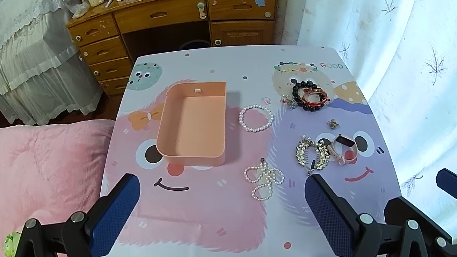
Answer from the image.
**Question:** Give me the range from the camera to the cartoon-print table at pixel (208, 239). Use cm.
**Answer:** Approximately 28.9cm.

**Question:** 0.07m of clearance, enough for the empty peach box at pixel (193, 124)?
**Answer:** No.

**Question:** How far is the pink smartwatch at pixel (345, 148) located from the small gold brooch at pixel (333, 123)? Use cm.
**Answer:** Approximately 6.2cm.

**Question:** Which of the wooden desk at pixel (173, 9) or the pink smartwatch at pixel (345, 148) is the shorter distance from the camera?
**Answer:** The pink smartwatch.

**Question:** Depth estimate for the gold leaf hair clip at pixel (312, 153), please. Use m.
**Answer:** Approximately 0.362m.

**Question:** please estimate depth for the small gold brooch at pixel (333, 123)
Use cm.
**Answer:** Approximately 38.4cm.

